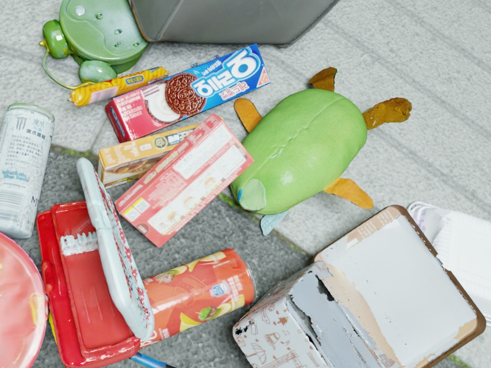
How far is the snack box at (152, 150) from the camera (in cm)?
60.1
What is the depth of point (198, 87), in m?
0.610
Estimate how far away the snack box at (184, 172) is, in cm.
57.5
